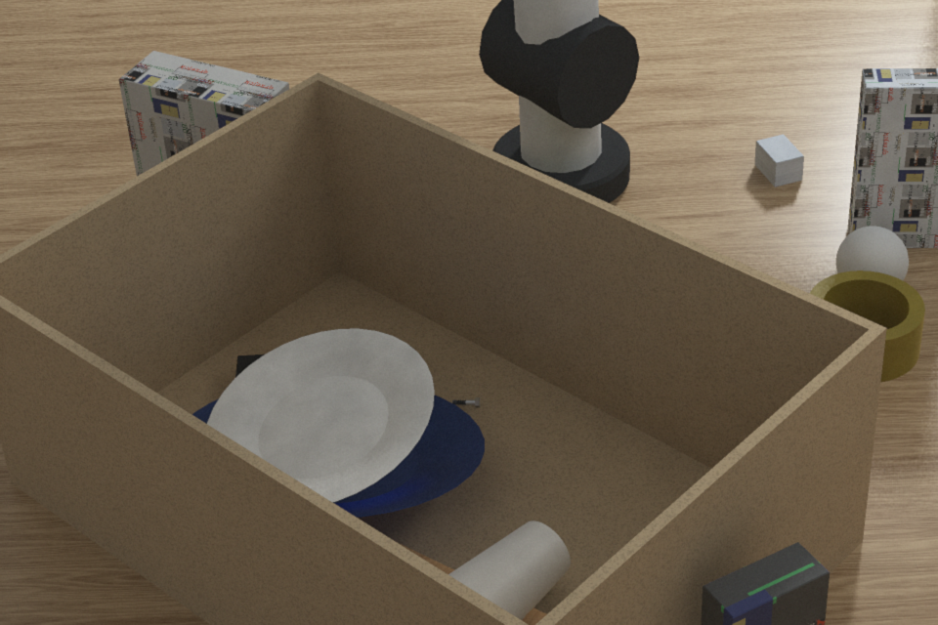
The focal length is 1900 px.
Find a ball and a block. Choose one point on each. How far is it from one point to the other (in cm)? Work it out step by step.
Ball: pixel (873, 252), depth ≈ 173.9 cm
Block: pixel (779, 160), depth ≈ 191.8 cm
Offset across the image ≈ 11.4 cm
Depth offset = 191.8 − 173.9 = 17.9 cm
Total distance = √(offset across the image² + depth offset²) = √(11.4² + 17.9²) = 21.2 cm
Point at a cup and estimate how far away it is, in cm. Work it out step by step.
Position in the image: (518, 568)
Opposite edges: (493, 545), (545, 594)
Size in the image = √((545 − 493)² + (594 − 545)²) = 71 px
Actual size ≈ 5.5 cm
Depth = focal length × actual size / size in the image = 1900 × 5.5 / 71 = 147.2 cm
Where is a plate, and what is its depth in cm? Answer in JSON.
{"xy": [330, 408], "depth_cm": 154.3}
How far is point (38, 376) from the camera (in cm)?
148.4
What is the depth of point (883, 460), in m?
1.61
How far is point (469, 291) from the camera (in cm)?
171.7
